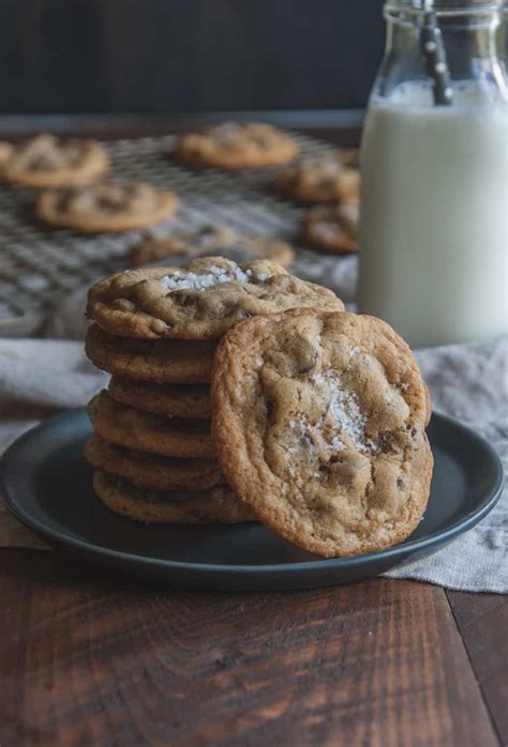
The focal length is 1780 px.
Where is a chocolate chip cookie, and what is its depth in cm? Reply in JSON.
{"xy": [198, 298], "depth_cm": 62.4}
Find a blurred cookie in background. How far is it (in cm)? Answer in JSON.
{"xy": [211, 246], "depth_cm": 97.5}
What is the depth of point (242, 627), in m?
0.588
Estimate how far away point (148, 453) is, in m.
0.643
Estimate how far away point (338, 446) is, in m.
0.604
